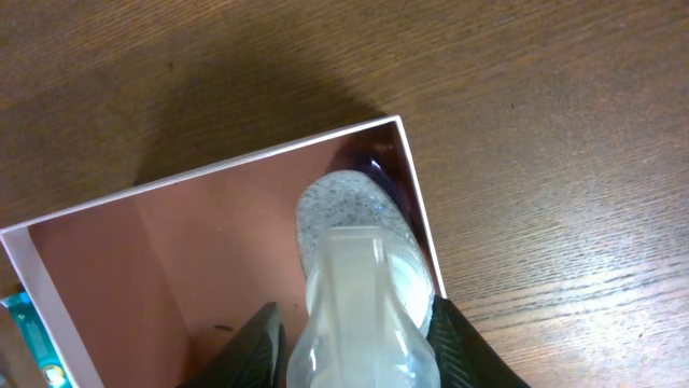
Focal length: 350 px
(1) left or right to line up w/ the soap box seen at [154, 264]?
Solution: left
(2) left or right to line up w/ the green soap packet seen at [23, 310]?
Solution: left
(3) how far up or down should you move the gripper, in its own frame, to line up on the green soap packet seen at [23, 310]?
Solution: down: 125 millimeters
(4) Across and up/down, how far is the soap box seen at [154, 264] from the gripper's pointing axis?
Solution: left: 138 millimeters / down: 82 millimeters
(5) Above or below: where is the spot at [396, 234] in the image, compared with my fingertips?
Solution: above
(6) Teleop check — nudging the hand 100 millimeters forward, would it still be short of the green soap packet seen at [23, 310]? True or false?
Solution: true
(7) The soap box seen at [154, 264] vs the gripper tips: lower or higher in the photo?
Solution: higher
